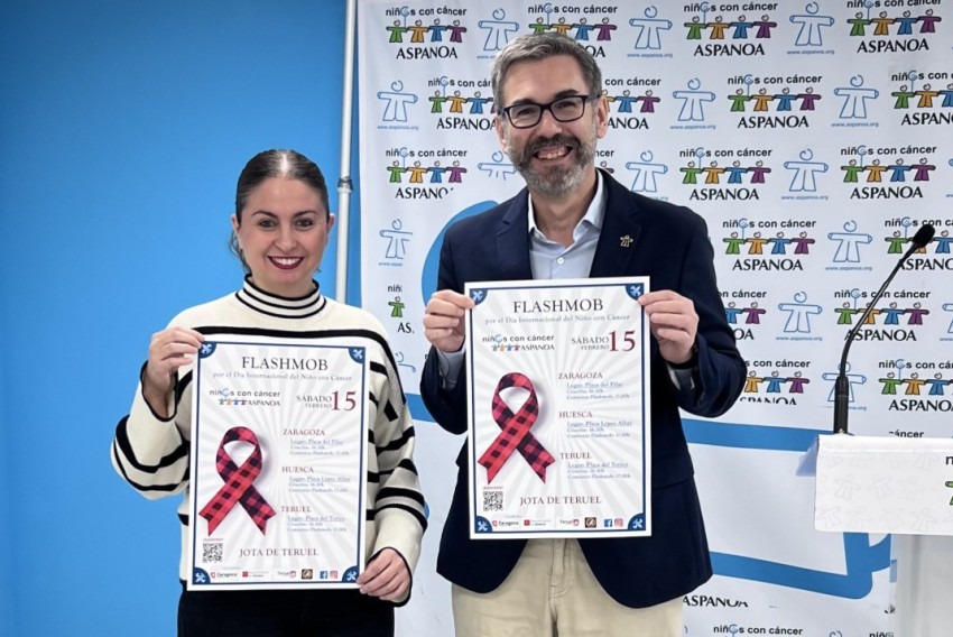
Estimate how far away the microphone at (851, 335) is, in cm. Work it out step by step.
Edges: (924, 224), (832, 433)
Actual size across the view ≈ 40.6 cm
Size in the image = √((924 - 832)² + (433 - 224)²) = 228 px
Focal length ≈ 820 px
Depth = focal length × actual size / size in the image = 820 × 40.6 / 228 = 146.0 cm
